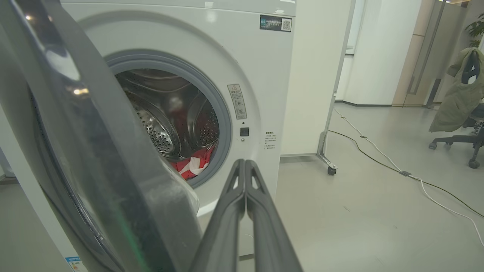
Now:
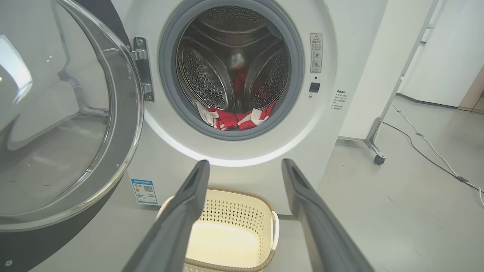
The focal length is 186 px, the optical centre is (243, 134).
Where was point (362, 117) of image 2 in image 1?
[309, 133]
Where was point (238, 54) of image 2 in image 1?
[174, 98]
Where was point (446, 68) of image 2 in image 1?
[375, 74]
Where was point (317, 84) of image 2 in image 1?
[247, 128]
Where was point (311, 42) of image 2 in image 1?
[230, 93]
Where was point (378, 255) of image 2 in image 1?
out of view
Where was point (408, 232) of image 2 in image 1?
[365, 241]
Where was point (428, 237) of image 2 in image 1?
[383, 242]
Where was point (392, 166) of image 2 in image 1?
[344, 173]
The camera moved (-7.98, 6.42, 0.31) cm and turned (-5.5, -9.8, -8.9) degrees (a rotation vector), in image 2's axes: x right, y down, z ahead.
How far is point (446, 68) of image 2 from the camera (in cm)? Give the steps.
Same point in image 1: (375, 74)
Lens distortion: too large to triangulate
Depth by eye ≈ 217.7 cm
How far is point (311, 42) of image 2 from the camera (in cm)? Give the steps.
Same point in image 1: (230, 93)
Lens distortion: small
Corrected for the turn = (230, 93) rotated by (5.5, 9.8, 8.9) degrees = (270, 74)
Shift in x = 270 − 311 = -41 px
Pixels from centre = 270 − 243 = 27 px
Depth = (focal length × move right − pixels from centre × move ahead) / shift = (186 × (-7.98) − 27 × 0.31) / (-41) = (-1484.28 − 8.37) / (-41) = -1492.65 / (-41) = 36.4 cm
